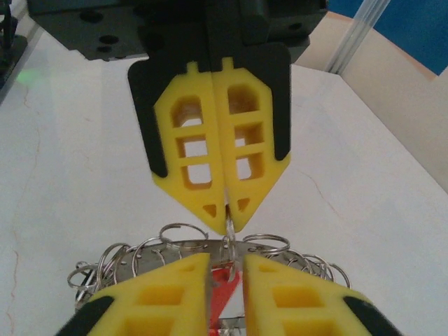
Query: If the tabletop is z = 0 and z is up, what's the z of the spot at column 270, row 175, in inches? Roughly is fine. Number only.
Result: 7
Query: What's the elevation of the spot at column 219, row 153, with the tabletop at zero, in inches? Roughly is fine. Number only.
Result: 7
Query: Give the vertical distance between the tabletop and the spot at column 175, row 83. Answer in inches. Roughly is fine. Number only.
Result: 8
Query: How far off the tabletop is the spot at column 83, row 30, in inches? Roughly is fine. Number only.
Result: 8
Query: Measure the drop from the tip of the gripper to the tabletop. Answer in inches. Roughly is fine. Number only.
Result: 6
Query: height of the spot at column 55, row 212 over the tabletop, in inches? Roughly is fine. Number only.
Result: 0
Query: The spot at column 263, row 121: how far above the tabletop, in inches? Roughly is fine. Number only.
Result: 8
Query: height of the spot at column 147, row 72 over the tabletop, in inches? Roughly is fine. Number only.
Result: 8
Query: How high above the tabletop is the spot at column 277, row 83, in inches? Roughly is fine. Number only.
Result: 8
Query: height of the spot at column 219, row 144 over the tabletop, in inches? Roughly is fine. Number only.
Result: 7
